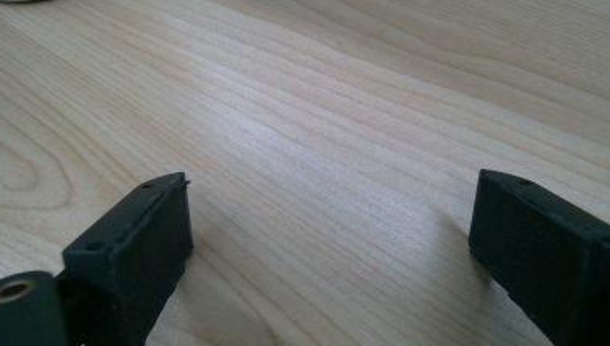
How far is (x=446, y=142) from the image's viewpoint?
12.0 cm

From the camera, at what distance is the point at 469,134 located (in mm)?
122

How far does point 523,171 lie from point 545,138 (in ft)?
0.057

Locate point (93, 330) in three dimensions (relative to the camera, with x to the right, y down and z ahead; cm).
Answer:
(-3.5, 2.6, 5.9)

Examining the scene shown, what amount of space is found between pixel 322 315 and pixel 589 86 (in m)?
0.130

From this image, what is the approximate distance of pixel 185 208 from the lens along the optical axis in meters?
0.084

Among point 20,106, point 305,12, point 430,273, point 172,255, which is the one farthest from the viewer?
point 305,12

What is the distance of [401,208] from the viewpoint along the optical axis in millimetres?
109

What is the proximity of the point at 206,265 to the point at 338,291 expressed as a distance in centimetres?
3.8

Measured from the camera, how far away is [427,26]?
5.76 inches

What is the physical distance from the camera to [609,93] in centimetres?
13.1

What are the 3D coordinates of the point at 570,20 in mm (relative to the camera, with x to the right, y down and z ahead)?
(113, -65, 149)

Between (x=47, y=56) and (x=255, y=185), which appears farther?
(x=47, y=56)

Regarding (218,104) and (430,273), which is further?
(218,104)

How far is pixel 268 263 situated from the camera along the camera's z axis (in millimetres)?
101

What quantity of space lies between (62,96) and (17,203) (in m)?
0.042

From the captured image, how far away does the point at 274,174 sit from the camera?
114 mm

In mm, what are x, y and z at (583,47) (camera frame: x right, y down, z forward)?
(113, -51, 141)

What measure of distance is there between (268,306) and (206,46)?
0.102 m

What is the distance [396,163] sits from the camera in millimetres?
116

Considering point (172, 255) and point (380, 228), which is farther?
point (380, 228)

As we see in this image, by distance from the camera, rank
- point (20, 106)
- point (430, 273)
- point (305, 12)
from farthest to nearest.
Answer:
1. point (305, 12)
2. point (20, 106)
3. point (430, 273)

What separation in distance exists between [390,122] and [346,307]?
64 millimetres
